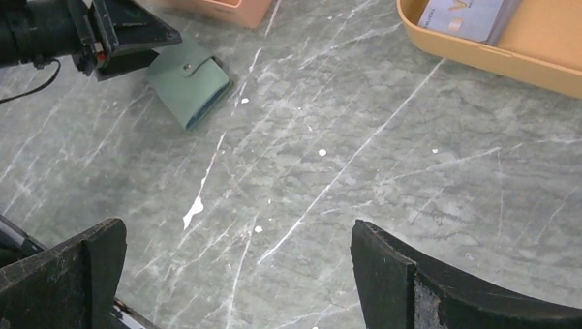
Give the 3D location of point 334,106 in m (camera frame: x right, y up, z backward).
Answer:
(0.040, 0.055, -0.408)

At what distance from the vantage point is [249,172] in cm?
42.5

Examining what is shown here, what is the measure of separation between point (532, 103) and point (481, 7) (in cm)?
8.4

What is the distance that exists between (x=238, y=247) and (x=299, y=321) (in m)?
0.092

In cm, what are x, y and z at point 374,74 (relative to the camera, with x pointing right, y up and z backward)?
(7.6, 8.4, -40.0)

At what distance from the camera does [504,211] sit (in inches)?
12.77

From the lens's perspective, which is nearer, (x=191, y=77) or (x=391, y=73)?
(x=391, y=73)

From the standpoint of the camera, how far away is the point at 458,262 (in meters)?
0.326

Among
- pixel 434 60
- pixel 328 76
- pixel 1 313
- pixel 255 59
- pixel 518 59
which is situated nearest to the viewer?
pixel 1 313

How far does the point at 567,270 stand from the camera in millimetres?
298

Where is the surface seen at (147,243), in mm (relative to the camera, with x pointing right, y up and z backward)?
(-160, -88, -453)

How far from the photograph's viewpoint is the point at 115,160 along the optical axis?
51.2 centimetres

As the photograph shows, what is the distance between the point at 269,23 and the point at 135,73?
199 mm

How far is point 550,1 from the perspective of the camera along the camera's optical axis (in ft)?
1.146

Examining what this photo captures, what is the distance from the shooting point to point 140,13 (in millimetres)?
420

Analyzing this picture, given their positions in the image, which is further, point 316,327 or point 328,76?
point 328,76

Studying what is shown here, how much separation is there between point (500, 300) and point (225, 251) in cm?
35.7

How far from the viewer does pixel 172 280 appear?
1.395 ft

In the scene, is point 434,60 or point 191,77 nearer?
point 434,60

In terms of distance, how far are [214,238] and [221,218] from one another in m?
0.022

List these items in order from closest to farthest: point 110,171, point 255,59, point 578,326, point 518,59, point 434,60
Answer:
point 578,326, point 518,59, point 434,60, point 255,59, point 110,171

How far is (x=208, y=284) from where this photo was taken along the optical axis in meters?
0.407

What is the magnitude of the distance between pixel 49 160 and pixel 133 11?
0.923 feet
